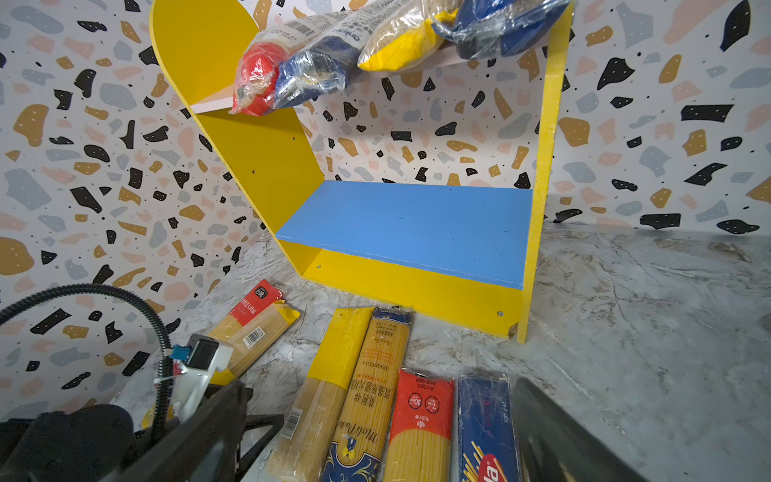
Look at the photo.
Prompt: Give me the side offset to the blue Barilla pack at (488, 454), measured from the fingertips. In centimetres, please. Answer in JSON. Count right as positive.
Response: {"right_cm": 13.2}

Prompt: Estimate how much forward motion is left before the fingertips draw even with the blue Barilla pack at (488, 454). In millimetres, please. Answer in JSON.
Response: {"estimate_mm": 116}

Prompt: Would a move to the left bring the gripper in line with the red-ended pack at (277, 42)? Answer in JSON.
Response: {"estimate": true}

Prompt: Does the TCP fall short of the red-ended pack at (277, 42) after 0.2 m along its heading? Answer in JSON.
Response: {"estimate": true}

